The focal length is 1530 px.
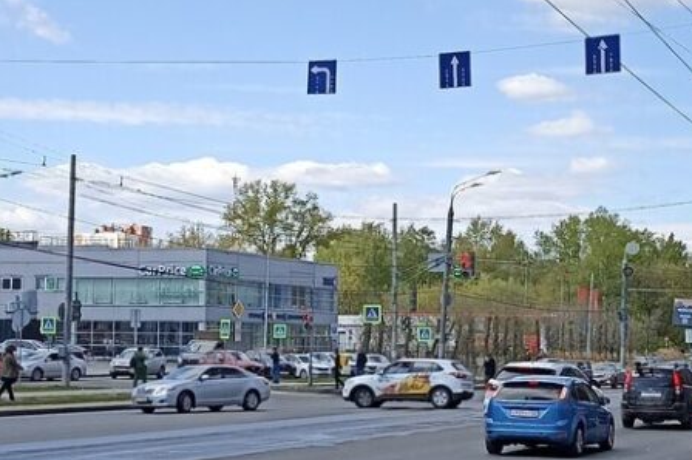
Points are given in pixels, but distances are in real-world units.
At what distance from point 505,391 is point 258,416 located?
1566cm

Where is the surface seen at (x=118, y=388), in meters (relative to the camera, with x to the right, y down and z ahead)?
(-8.78, 6.12, 58.71)

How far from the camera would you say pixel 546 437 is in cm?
2718

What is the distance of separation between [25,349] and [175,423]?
3640 cm

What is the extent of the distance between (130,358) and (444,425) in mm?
37488

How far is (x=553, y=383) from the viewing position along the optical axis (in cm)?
2771

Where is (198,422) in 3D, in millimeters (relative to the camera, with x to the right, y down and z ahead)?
(-3702, 4818, 38381)

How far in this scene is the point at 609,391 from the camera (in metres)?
70.8

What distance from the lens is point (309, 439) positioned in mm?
31944

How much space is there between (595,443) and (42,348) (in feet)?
156

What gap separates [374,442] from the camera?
31.4 m

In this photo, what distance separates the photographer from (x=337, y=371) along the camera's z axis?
67.4m

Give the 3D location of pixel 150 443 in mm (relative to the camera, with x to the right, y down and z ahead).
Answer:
(-3748, 4104, 29307)

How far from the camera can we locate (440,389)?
51.2 metres

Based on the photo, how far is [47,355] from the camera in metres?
67.6

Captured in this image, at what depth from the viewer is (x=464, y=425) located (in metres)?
39.2

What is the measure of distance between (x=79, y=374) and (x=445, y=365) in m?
24.8

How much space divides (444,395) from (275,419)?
37.7ft
